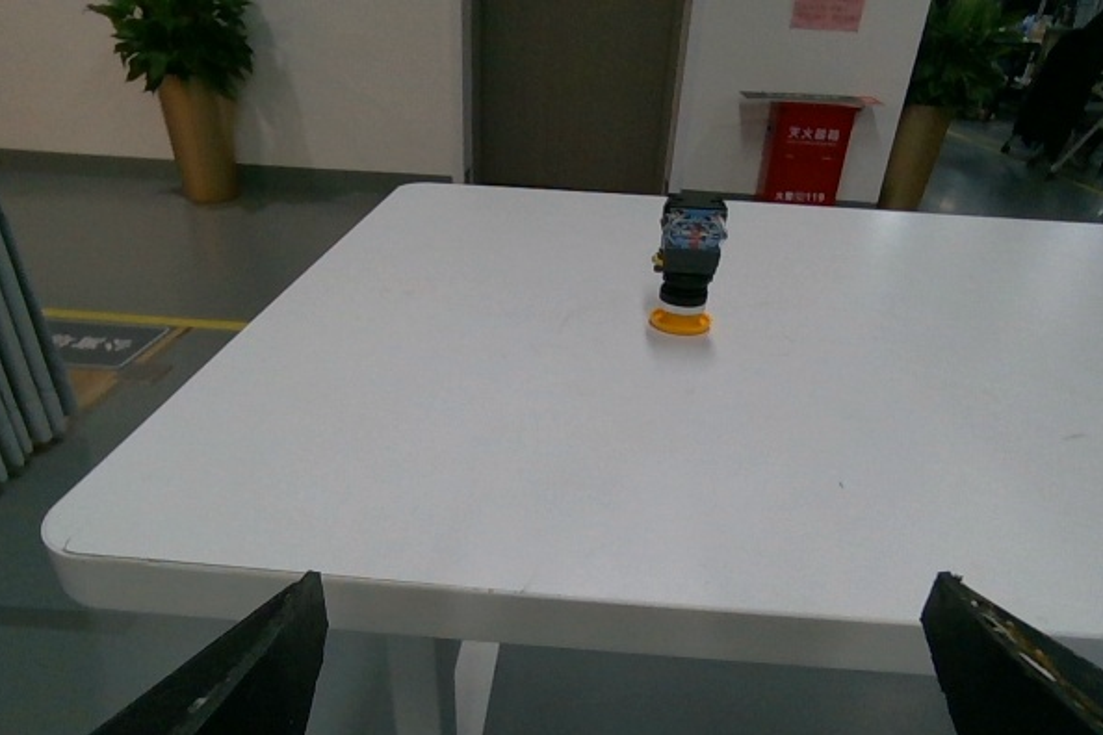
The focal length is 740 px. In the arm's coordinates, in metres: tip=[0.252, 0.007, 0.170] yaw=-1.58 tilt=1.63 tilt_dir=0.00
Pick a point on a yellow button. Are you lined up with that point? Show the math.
Yellow button: at (687, 266)
Spot straight below the gripper: below the picture
Offset right in the picture ≈ 0.074 m
Offset up in the picture ≈ 0.372 m
Picture right, in the arm's axes = (cos(yaw), sin(yaw)) = (cos(-1.58), sin(-1.58)) = (-0.009, -1.000)
Picture up, in the arm's axes = (-sin(yaw), cos(yaw)) = (1.000, -0.009)
Move = offset right × picture right + offset up × picture up = 0.074 × (-0.009, -1.000) + 0.372 × (1.000, -0.009) = (0.371, -0.077) m
New position = tip + move = (0.252, 0.007) + (0.371, -0.077) = (0.623, -0.070) m
Length of the move = √(0.371² + (-0.077)²) = 0.379 m
Lined up (within 0.02 m)? 0.379 ≥ 0.02, so no
